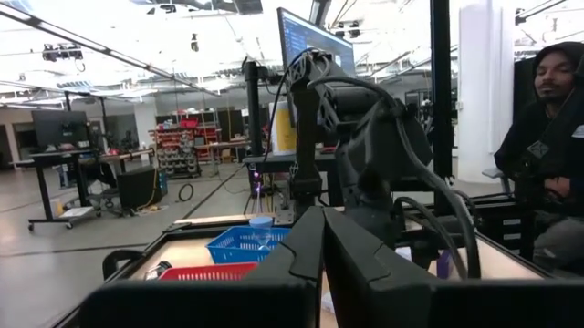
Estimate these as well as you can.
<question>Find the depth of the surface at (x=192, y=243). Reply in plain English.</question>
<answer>From the viewpoint of this photo, the surface at (x=192, y=243) is 26.8 inches away.</answer>
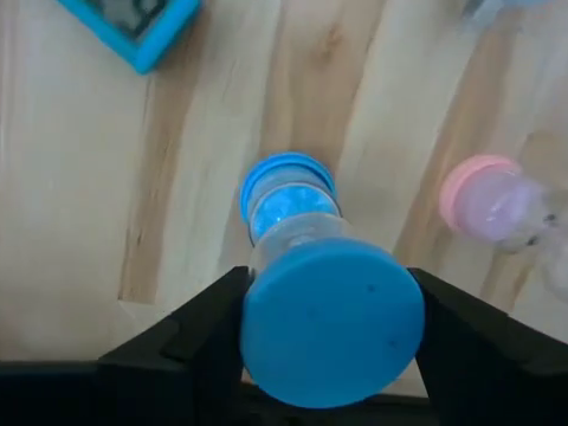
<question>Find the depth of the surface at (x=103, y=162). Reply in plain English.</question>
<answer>From the viewpoint of this photo, the surface at (x=103, y=162) is 6.7 inches away.</answer>
